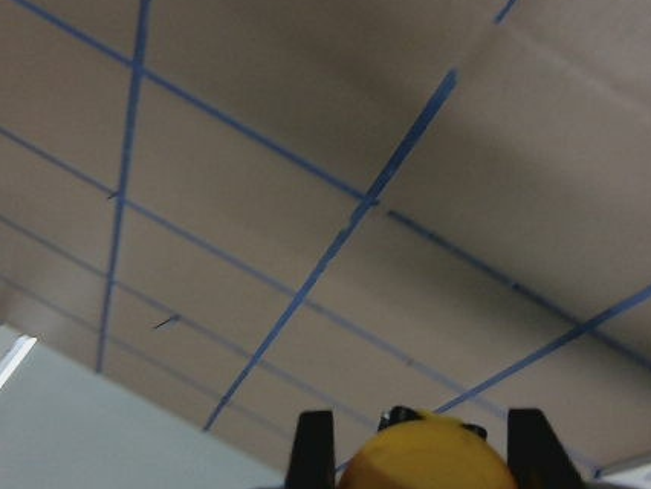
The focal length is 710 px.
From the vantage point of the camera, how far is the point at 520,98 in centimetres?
48.7

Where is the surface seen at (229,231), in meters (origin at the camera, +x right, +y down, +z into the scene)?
(-0.106, -0.015, 0.801)

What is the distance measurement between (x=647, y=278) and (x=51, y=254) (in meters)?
0.83

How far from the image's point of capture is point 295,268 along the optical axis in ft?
2.64

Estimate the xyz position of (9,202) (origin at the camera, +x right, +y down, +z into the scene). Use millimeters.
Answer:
(-422, -57, 979)

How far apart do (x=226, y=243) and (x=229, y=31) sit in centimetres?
32.3

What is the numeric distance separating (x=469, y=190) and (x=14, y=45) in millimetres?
454

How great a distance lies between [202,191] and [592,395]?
471 mm

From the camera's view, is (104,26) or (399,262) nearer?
(104,26)

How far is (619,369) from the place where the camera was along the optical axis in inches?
27.68

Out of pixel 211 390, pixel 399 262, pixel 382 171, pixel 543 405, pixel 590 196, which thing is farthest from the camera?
pixel 211 390

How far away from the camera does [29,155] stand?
33.59 inches

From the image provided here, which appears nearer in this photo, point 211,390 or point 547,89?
point 547,89

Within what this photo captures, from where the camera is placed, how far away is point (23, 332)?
1442mm

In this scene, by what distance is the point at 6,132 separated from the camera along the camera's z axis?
83.2 centimetres

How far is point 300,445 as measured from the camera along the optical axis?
0.14m

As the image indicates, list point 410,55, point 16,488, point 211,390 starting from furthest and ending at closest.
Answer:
1. point 16,488
2. point 211,390
3. point 410,55

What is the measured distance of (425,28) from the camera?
1.552ft

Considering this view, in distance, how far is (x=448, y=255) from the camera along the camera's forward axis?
2.197 ft

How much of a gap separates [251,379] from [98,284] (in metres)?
0.28

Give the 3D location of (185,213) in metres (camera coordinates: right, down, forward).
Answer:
(-0.157, -0.036, 0.810)

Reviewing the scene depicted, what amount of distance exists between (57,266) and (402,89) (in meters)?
0.75

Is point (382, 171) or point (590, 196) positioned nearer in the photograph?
point (590, 196)
